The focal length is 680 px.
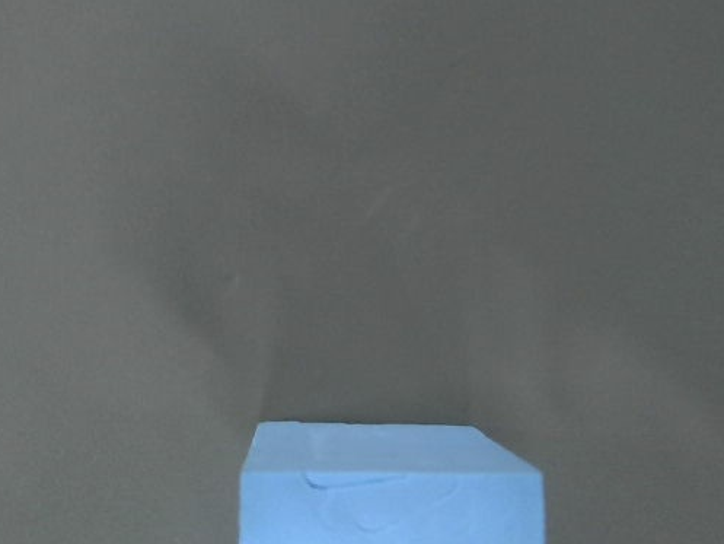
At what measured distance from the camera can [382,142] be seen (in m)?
0.20

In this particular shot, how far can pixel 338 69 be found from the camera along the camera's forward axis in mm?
205

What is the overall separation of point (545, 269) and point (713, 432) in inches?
2.78

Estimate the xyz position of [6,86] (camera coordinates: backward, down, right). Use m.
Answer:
(-0.196, -0.055, -0.106)

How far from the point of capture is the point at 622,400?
209mm

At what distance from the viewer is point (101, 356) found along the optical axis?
7.68 inches

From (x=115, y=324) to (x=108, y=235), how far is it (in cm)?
2.6

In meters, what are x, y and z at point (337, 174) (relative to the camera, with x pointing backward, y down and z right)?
(-0.203, -0.030, -0.008)

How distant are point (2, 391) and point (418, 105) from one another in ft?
0.49

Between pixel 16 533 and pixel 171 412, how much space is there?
55mm

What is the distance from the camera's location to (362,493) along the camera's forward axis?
144 mm

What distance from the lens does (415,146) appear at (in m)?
0.21

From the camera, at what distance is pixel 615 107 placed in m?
0.21

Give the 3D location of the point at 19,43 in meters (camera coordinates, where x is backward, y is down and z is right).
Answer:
(-0.197, -0.069, -0.103)

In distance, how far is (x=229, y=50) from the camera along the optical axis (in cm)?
20.2

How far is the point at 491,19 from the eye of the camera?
8.29 inches

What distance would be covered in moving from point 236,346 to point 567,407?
0.10 m
